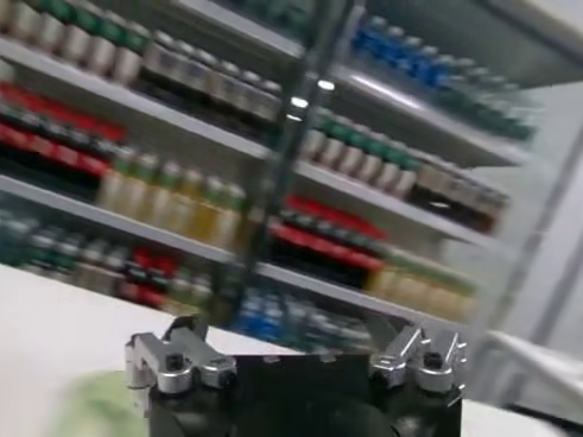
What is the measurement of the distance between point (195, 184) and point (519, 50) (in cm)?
128.8

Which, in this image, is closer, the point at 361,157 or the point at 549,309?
the point at 361,157

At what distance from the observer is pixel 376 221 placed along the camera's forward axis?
1740mm

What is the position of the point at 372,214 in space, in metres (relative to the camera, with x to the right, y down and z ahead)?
(0.349, -0.018, 1.723)

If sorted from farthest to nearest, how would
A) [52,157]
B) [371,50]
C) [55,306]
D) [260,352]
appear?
1. [371,50]
2. [52,157]
3. [260,352]
4. [55,306]

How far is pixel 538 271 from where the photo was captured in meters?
2.36

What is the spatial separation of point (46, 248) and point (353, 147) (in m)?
1.03

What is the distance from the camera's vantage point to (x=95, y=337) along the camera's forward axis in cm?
43.6

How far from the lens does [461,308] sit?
1.54 meters

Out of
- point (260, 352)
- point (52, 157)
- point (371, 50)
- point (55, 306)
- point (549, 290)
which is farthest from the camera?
point (549, 290)

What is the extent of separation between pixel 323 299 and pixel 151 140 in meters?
0.93

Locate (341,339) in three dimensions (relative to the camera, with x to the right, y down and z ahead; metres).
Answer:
(0.181, 0.440, 1.431)

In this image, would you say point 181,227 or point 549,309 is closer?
point 181,227

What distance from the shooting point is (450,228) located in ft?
4.89

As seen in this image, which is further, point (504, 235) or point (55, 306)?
point (504, 235)

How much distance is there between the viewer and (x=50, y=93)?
1328 millimetres

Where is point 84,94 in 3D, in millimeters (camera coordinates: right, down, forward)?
(-729, -437, 1333)

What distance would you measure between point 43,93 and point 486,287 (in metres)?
1.78

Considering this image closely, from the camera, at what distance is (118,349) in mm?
433

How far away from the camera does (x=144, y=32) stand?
1.14 metres

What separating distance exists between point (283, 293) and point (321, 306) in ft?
0.64

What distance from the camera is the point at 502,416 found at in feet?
2.27

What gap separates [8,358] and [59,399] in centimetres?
7.2
